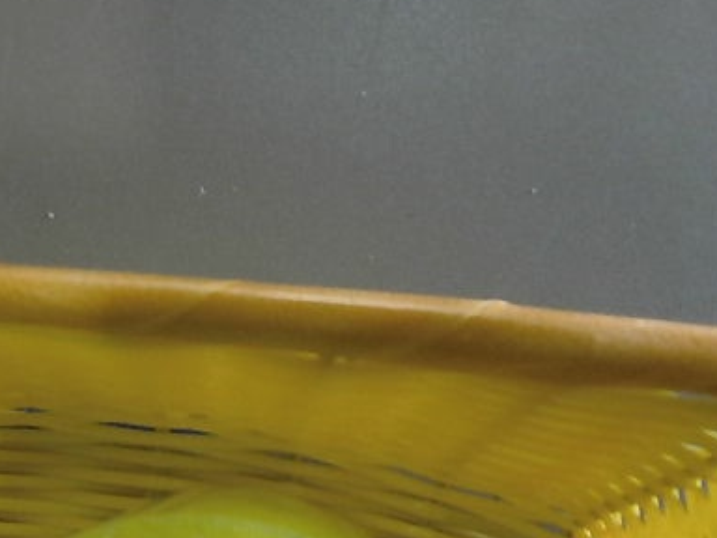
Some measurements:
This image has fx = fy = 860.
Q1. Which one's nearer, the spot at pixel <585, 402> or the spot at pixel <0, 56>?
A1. spot at pixel <585, 402>

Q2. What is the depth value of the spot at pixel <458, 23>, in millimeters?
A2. 212

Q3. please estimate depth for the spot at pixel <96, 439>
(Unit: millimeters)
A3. 187

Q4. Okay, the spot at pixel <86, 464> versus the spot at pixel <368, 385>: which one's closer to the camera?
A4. spot at pixel <368, 385>

